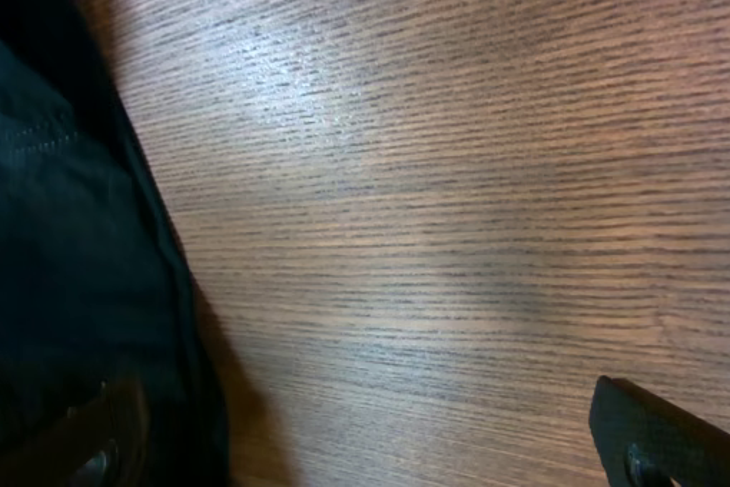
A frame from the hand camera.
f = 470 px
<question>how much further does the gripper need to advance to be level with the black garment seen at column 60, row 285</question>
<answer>0.10 meters in the pointing direction.</answer>
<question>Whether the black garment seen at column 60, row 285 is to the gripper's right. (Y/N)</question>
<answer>N</answer>
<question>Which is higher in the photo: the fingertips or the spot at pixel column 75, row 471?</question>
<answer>The fingertips are higher in the photo.</answer>
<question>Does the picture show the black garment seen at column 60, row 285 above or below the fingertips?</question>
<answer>In the picture, the black garment seen at column 60, row 285 is above the fingertips.</answer>
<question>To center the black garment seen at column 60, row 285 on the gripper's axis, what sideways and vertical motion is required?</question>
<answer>It's 0.14 meters left and 0.04 meters down in the gripper's frame.</answer>
